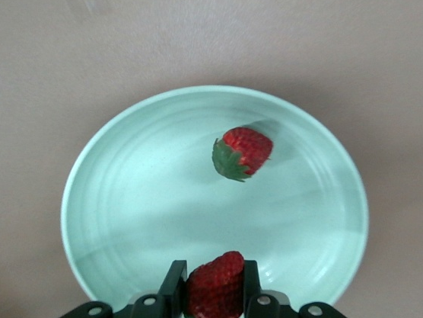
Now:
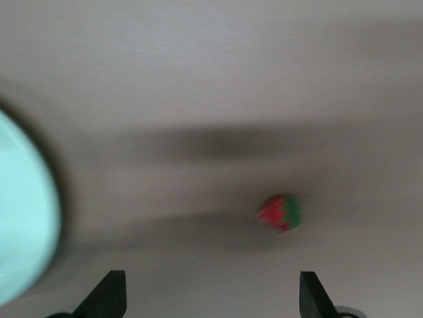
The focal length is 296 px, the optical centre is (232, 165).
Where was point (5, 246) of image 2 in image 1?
[290, 266]
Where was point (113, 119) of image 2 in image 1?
[407, 97]
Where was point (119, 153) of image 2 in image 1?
[411, 137]
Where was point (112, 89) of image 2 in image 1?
[409, 60]
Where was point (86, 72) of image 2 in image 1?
[378, 44]
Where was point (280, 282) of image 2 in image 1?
out of view
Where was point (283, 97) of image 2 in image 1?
out of view
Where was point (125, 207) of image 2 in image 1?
[413, 198]
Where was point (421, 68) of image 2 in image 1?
out of view
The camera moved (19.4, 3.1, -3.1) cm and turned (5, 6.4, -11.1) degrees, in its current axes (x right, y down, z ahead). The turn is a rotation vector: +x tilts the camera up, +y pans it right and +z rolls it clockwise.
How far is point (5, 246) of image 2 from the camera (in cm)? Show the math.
In image 1: (290, 266)
Lens distortion: small
Without the rotation = (290, 266) rotated by (-5, -6.4, 11.1) degrees = (234, 301)
Parallax in x = 234 − 5 = 229 px
Pixels from centre = 234 − 232 = 2 px
Depth = (focal length × move right − pixels from centre × move ahead) / parallax = (296 × 19.4 − 2 × (-3.1)) / 229 = (5742.4 − (-6.2)) / 229 = 5748.6 / 229 = 25.1 cm
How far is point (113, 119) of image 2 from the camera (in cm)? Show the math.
In image 1: (407, 97)
Lens distortion: small
Without the rotation = (407, 97) rotated by (-5, -6.4, 11.1) degrees = (370, 156)
Parallax in x = 370 − 113 = 257 px
Pixels from centre = 370 − 232 = 138 px
Depth = (focal length × move right − pixels from centre × move ahead) / parallax = (296 × 19.4 − 138 × (-3.1)) / 257 = (5742.4 − (-427.8)) / 257 = 6170.2 / 257 = 24.0 cm
